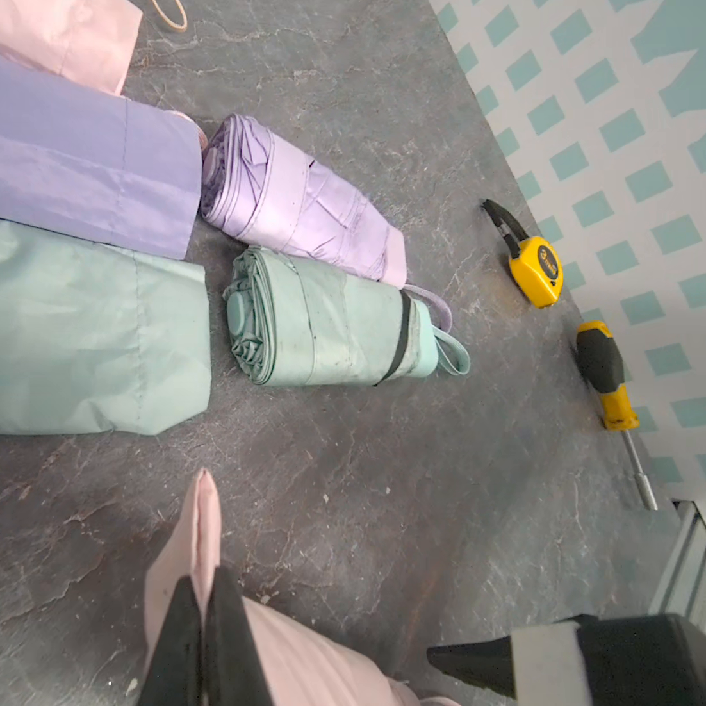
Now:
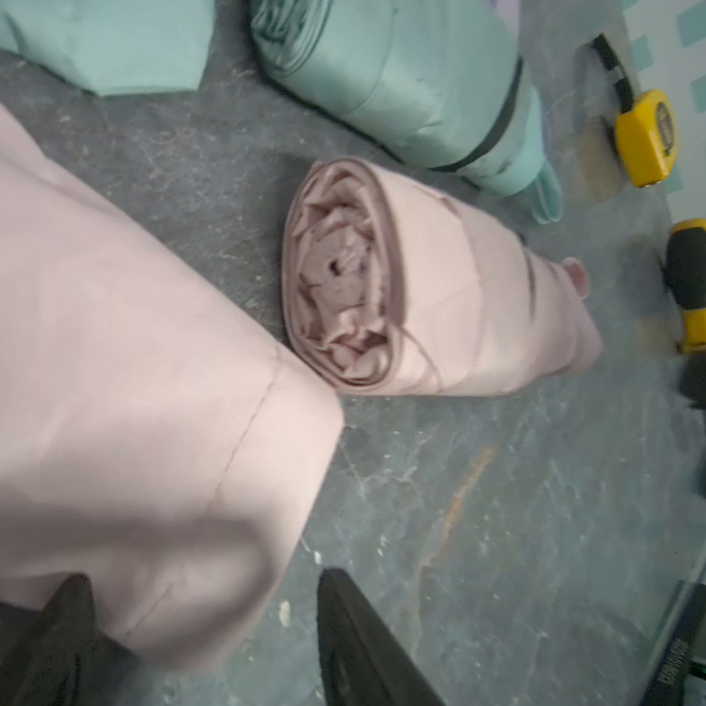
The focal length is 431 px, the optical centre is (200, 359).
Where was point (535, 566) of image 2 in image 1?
hidden
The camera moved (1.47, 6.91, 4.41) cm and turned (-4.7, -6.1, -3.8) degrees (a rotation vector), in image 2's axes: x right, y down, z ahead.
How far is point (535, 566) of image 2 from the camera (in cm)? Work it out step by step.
Match in image 1: hidden, so can't triangulate
Depth ≈ 21.5 cm
